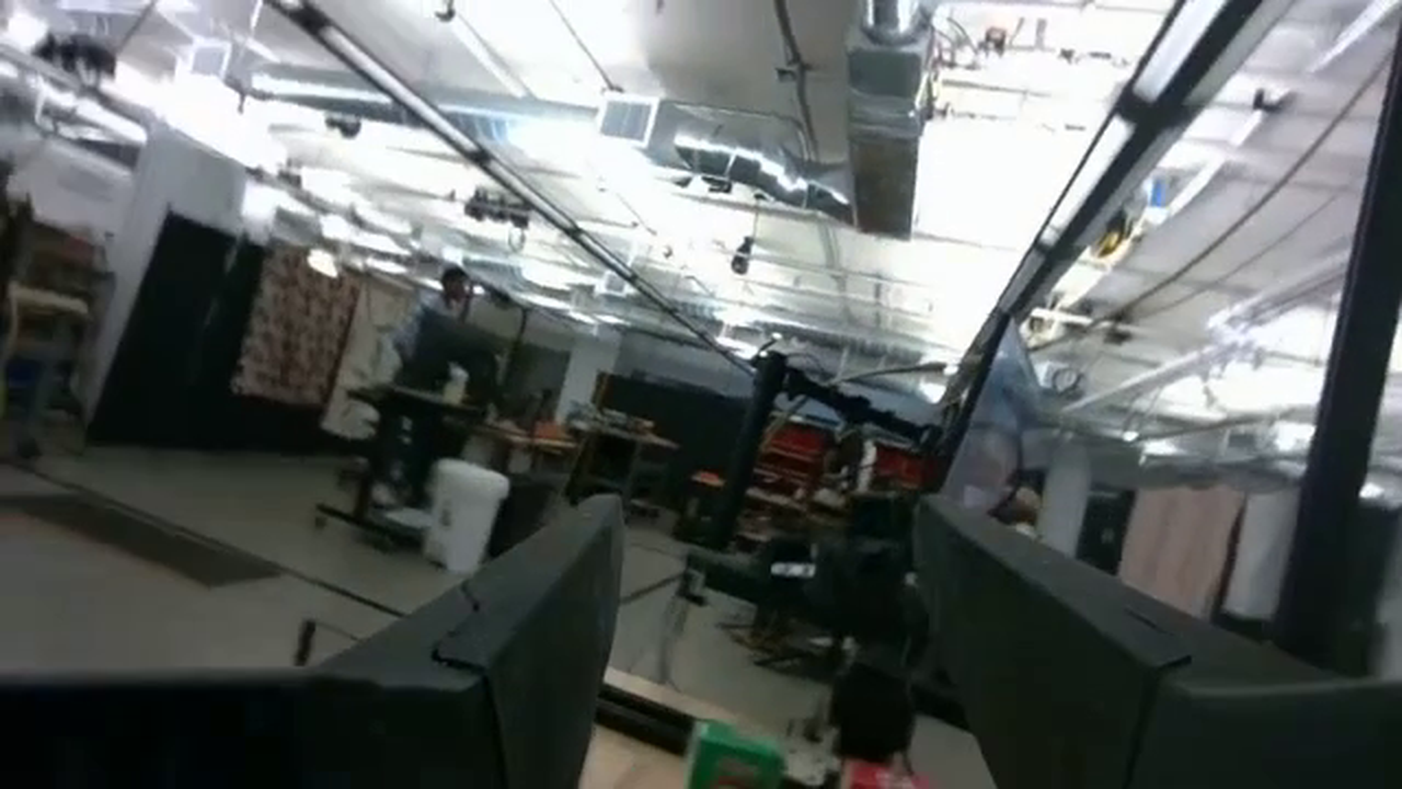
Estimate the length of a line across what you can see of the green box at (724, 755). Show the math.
Actual span ≈ 7.7 cm
Endpoints: (688, 755), (783, 755)
Apparent span = 783 − 688 = 95 px
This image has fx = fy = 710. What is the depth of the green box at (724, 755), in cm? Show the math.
Distance = focal length × actual span / apparent span = 710 × 7.7 / 95 = 57.5 cm
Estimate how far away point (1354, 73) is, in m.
2.50
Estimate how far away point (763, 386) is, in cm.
137.9
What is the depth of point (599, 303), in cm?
527.5
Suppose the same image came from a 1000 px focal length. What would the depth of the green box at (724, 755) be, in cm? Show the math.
Distance = focal length × actual span / apparent span = 1000 × 7.7 / 95 = 81.1 cm
